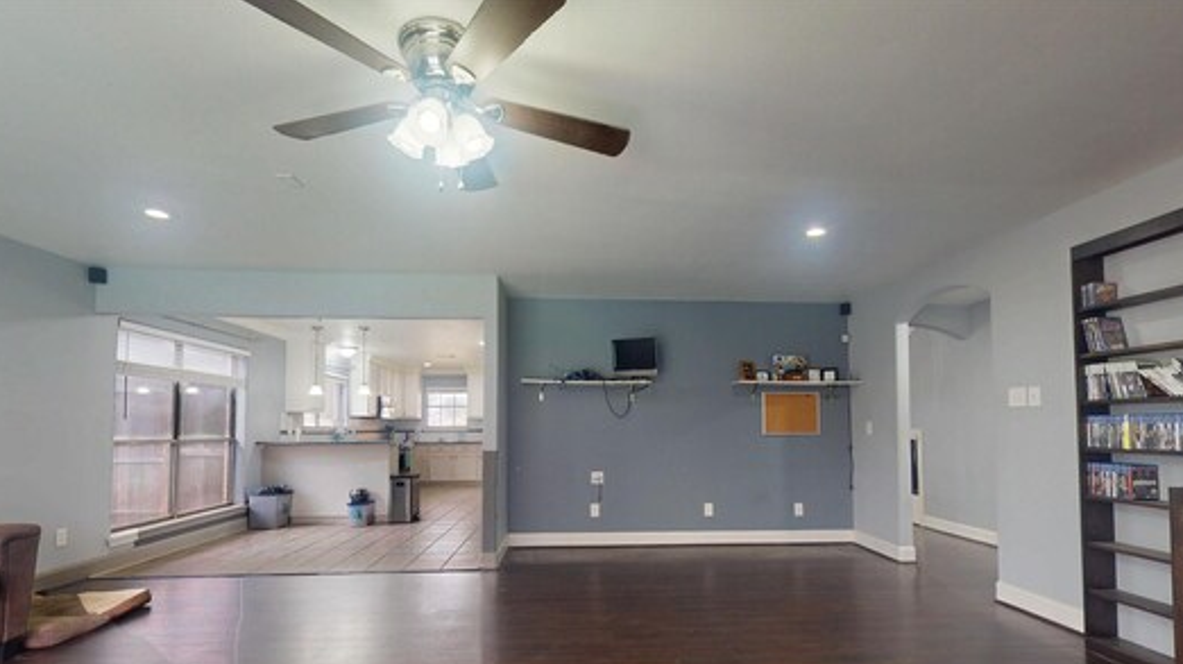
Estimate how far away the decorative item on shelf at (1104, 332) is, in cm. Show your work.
Edge pixels: (1082, 336), (1127, 336)
Actual size ≈ 23.8 cm
Size in the image = 1127 - 1082 = 45 px
Focal length ≈ 560 px
Distance from the camera = focal length × actual size / size in the image = 560 × 23.8 / 45 = 296.2 cm
